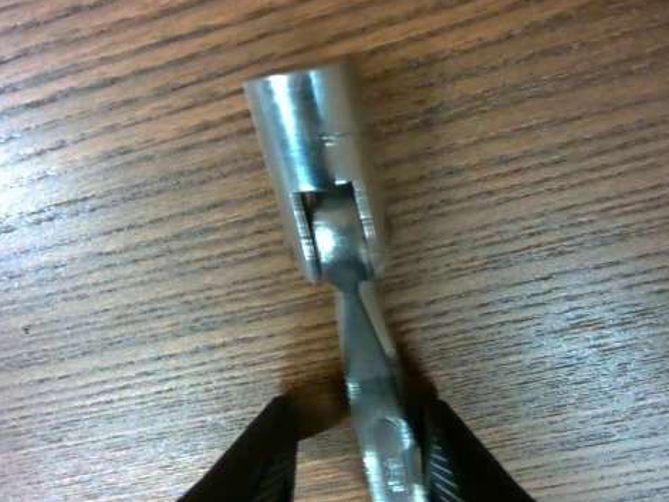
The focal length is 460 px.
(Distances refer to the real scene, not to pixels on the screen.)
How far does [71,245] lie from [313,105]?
0.055 m

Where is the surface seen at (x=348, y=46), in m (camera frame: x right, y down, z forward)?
(0.002, -0.034, 0.076)

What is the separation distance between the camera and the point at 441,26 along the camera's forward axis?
7.4cm

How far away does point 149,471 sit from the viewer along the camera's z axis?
10.3 centimetres

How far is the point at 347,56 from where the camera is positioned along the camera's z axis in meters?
0.076

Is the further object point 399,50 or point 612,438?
point 612,438

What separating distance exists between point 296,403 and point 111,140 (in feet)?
0.201

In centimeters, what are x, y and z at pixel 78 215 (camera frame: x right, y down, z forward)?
(-4.7, -0.7, 8.6)

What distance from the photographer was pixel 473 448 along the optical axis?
6.9cm

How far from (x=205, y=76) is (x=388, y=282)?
1.91 inches

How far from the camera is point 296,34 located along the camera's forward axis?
7.6 centimetres

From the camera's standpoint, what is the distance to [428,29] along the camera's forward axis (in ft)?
0.244

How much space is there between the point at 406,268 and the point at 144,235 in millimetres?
49

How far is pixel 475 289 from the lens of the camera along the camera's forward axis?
0.087 m

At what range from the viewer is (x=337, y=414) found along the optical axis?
0.317ft

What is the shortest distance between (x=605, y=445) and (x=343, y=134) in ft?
0.288

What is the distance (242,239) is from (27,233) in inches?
1.57

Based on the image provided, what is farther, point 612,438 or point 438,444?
point 612,438

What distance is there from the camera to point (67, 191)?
8.5 cm

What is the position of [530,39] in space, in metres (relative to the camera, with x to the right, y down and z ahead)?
(0.032, -0.035, 0.074)
